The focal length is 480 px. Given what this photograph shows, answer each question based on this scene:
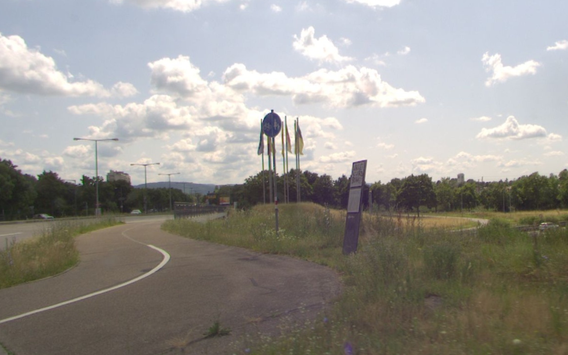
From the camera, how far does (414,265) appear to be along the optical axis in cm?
764

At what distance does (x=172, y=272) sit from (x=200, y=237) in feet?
19.5

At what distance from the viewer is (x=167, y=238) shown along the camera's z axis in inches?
654

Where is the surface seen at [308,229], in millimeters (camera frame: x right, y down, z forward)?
(715, 1412, 13690)

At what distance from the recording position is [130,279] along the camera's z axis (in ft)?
29.4

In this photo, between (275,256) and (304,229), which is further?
(304,229)

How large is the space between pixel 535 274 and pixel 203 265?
6416mm

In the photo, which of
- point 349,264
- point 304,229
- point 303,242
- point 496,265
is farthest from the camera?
point 304,229

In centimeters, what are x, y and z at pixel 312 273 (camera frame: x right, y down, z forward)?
(53, 162, 845)

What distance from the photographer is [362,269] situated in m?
7.07

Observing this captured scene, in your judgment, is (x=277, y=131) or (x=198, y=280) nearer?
(x=198, y=280)

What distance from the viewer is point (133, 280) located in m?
8.90

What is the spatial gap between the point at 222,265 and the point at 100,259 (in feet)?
12.5

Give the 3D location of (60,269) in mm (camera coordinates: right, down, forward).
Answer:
(-4521, 1827, 10639)

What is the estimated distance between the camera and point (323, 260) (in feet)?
30.7

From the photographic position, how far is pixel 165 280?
860 cm

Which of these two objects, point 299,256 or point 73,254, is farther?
point 73,254

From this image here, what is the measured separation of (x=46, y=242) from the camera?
13.8 m

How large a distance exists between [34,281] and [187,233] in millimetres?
7739

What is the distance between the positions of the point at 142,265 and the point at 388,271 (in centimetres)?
600

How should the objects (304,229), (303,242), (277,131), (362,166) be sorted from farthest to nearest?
(304,229) → (277,131) → (303,242) → (362,166)

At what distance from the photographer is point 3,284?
30.9 feet

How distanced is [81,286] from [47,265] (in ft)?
8.18
